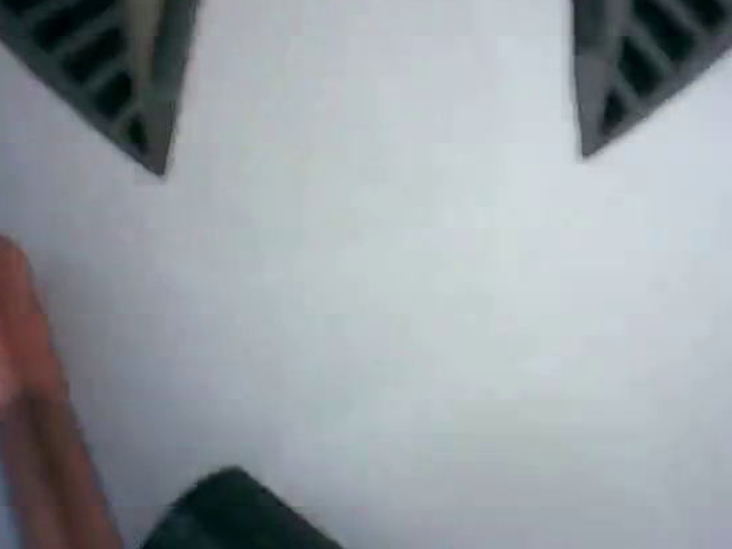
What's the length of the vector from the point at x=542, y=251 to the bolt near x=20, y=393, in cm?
15.6 centimeters

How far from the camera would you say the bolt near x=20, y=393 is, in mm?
162 millimeters

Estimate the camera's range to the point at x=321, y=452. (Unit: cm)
21.4 centimeters

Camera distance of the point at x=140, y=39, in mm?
76 millimeters

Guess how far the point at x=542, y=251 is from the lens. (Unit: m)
0.192 meters

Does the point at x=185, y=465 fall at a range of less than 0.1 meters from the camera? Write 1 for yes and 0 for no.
0

